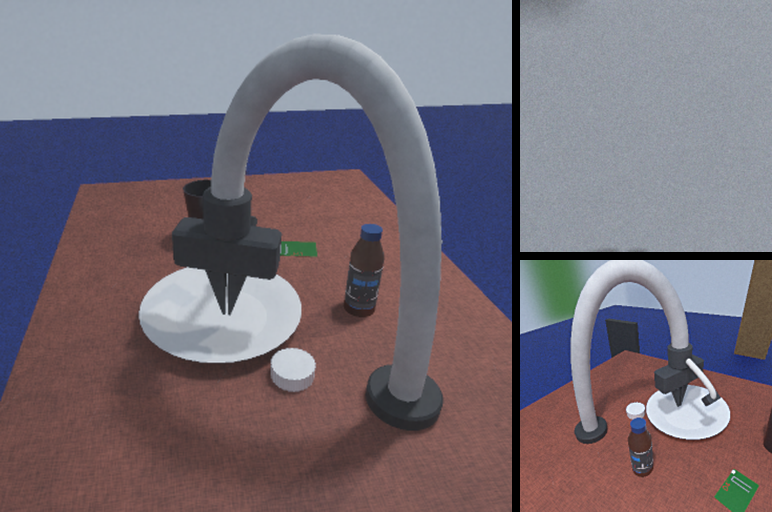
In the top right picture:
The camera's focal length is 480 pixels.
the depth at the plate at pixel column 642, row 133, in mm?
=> The camera is 120 mm from the plate at pixel column 642, row 133.
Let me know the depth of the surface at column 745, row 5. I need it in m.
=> About 0.104 m.
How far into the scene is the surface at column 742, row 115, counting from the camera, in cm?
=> It's roughly 11.7 cm from the lens.
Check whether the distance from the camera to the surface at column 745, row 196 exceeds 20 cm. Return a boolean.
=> False
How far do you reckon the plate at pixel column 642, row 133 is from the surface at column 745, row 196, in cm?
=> roughly 3.4 cm
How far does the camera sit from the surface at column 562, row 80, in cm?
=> 11.4 cm from the camera.
